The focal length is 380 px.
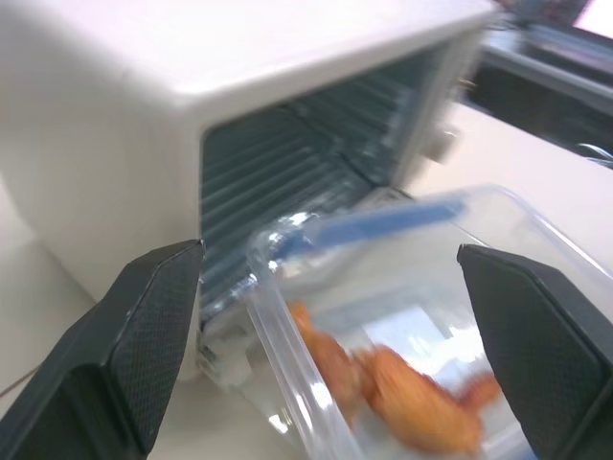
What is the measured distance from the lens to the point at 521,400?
7.3 centimetres

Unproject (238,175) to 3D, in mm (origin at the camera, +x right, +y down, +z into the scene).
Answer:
(-50, -42, 283)

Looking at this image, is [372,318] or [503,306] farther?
[372,318]

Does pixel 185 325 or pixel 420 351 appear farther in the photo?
pixel 420 351

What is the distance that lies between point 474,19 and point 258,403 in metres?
0.259

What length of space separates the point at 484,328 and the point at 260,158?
0.787 ft

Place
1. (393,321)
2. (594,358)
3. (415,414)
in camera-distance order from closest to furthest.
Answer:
1. (594,358)
2. (415,414)
3. (393,321)

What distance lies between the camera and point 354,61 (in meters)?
0.149

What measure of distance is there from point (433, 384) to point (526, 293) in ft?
0.516

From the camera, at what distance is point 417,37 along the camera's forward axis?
18.4 cm

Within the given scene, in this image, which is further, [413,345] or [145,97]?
[413,345]

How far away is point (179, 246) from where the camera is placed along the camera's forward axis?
0.088 m

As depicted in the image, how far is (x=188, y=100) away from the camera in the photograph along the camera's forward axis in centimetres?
9.9

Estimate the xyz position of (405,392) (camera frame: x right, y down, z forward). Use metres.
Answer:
(0.052, 0.085, 0.198)

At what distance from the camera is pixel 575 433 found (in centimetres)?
6.2

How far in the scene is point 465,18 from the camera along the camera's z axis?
21.9 centimetres

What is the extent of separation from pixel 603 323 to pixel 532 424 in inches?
0.94

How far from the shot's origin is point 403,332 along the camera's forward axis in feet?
0.859

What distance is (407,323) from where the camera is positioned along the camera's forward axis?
0.267 meters

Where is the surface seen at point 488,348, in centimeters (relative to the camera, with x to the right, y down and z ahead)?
(4.2, 2.7, 8.7)

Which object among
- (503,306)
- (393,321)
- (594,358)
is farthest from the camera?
(393,321)

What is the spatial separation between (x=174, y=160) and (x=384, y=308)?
20.5 centimetres

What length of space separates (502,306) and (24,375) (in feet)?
0.777
